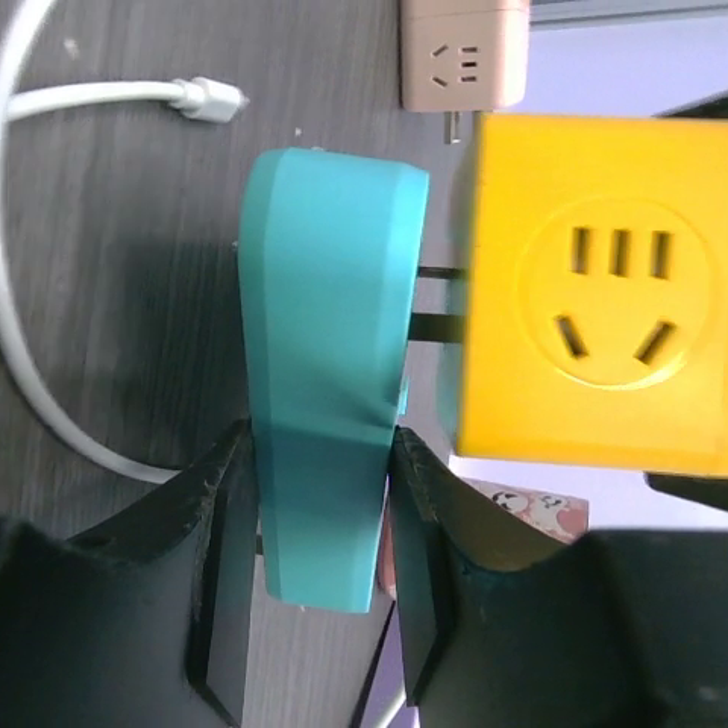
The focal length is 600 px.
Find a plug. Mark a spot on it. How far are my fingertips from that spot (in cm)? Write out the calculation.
Where the fingertips would meet: pixel (326, 435), depth ≈ 14.9 cm
Plug: pixel (464, 46), depth ≈ 28.0 cm
Forward = object depth - fingertip depth = 28.0 - 14.9 = 13.1 cm
Right of the fingertips ≈ 6.3 cm
Down from the fingertips ≈ -16.8 cm
Straight-line distance = sqrt(forward^2 + right^2 + down^2) = sqrt(13.1^2 + 6.3^2 + (-16.8)^2) = 22.2 cm
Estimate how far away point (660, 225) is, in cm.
9.0
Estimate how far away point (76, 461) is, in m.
0.133
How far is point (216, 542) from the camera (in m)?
0.087
